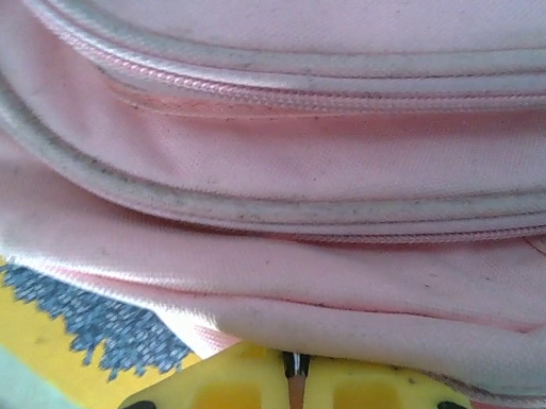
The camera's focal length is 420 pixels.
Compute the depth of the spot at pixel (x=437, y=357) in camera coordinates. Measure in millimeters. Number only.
74
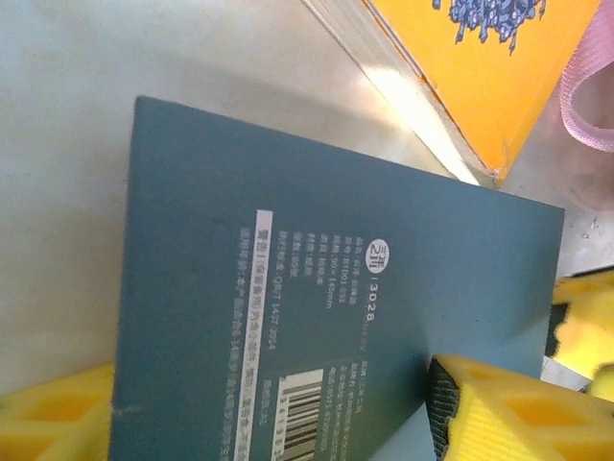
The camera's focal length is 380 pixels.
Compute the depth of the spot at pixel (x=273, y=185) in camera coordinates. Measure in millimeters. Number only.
60
